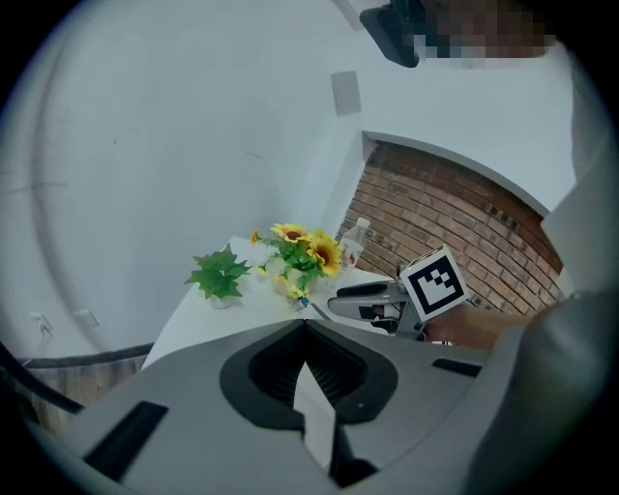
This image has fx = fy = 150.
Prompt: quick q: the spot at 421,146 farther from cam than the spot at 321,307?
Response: yes

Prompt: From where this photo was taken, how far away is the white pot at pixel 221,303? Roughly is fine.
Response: 9 inches

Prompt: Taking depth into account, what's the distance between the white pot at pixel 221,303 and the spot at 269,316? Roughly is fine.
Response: 4 inches

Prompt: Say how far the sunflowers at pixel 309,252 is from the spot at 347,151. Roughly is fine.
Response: 25 inches

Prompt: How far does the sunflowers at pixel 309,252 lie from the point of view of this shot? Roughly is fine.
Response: 11 inches

